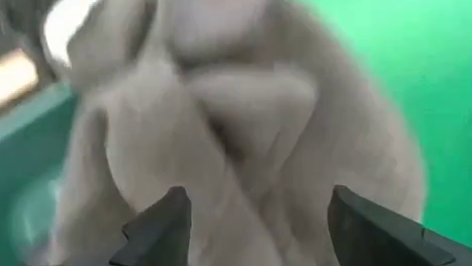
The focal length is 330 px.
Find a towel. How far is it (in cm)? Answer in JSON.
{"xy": [236, 134], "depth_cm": 15.3}
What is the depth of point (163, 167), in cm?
14.5
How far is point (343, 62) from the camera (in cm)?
16.9
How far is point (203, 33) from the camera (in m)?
0.16
